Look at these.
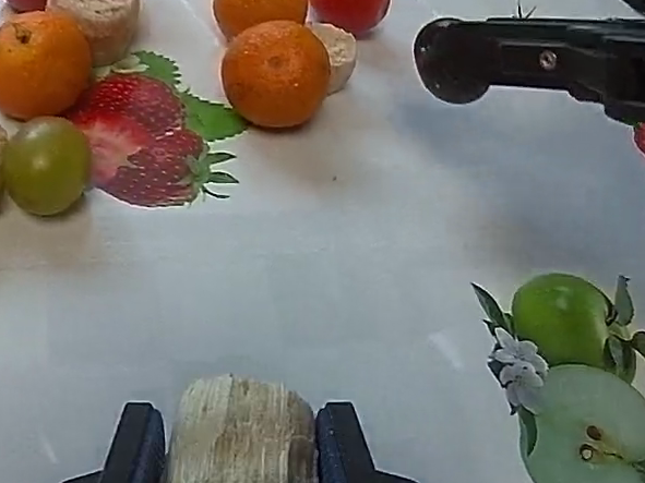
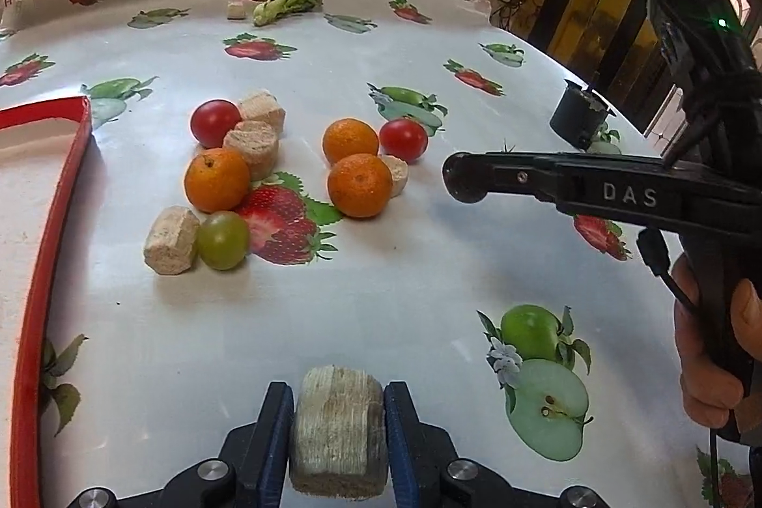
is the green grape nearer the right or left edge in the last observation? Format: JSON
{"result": "left"}
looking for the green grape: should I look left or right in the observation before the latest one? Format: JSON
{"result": "left"}
